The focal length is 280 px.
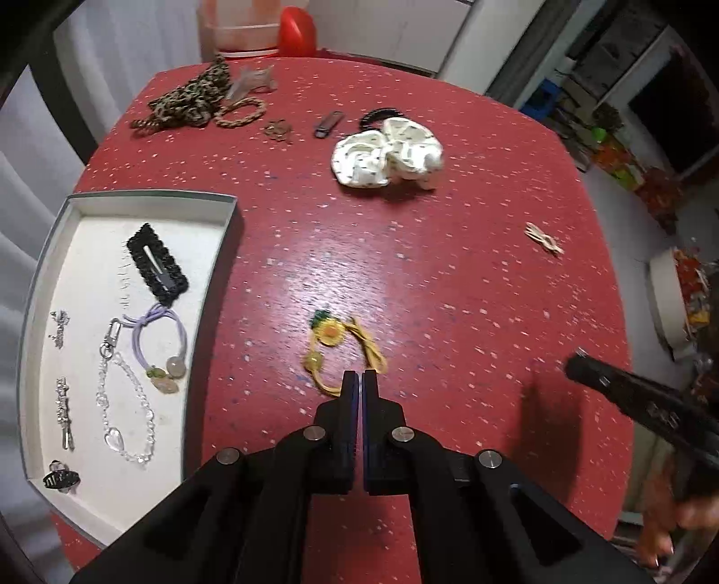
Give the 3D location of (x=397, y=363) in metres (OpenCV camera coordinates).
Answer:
(0.026, 0.040, 0.194)

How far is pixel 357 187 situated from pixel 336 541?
0.918 ft

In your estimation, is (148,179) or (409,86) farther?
(409,86)

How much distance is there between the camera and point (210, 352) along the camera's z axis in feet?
0.535

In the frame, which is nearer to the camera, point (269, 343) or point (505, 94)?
point (269, 343)

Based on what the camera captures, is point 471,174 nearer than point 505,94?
Yes

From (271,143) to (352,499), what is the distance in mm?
311

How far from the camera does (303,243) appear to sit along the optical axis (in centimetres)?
20.4

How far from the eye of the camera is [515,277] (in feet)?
0.785

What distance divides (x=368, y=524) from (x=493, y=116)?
0.536 meters

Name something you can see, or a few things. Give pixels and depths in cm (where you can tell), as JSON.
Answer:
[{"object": "tray", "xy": [215, 269], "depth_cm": 15.4}, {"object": "yellow sunflower bracelet", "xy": [337, 350]}]

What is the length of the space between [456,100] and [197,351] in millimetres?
455

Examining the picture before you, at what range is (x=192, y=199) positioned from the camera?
0.165m

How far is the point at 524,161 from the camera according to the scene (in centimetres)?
30.8

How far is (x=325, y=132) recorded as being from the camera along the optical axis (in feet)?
0.780

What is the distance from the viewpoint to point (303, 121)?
243 millimetres

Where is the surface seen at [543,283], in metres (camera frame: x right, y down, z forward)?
(0.191, -0.025, 0.247)

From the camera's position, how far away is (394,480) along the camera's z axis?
66 mm
